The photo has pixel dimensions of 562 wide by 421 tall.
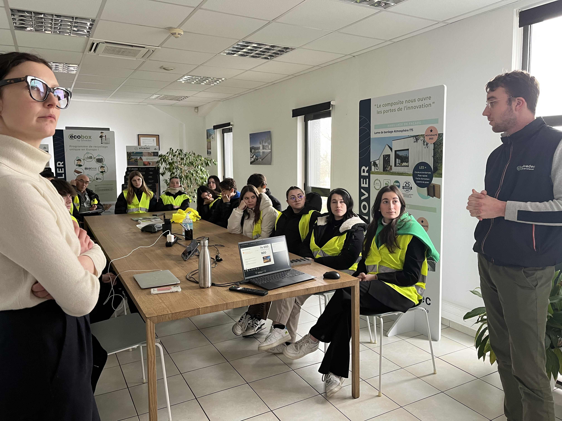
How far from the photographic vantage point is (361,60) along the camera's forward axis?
4848mm

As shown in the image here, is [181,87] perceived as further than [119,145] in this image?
No

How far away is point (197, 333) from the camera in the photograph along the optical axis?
355cm

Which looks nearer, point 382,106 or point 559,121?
point 559,121

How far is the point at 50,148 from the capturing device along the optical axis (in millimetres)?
8234

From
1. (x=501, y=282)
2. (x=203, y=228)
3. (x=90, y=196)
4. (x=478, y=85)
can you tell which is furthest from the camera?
(x=90, y=196)

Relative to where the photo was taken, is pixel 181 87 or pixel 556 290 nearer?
pixel 556 290

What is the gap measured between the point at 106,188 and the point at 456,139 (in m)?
6.88

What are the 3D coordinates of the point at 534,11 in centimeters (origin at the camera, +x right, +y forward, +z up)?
(196, 310, 154)

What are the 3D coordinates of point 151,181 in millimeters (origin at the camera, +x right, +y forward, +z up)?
(-2973, 9180, 666)

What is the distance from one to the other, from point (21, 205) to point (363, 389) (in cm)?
237

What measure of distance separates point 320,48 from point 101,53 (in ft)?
8.50

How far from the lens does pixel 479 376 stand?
9.15ft

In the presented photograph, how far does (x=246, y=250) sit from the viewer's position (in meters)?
2.44

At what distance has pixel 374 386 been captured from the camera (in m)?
2.67

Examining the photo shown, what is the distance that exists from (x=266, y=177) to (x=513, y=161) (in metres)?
5.42

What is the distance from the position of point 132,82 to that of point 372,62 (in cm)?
409

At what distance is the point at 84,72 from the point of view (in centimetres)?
586

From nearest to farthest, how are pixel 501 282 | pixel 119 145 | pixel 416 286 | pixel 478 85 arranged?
pixel 501 282 < pixel 416 286 < pixel 478 85 < pixel 119 145

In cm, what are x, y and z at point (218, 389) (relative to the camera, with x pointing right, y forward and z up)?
(-41, 265, -119)

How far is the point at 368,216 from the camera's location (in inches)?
155

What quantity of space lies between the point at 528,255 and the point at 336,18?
8.90ft

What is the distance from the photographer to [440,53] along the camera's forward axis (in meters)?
3.88
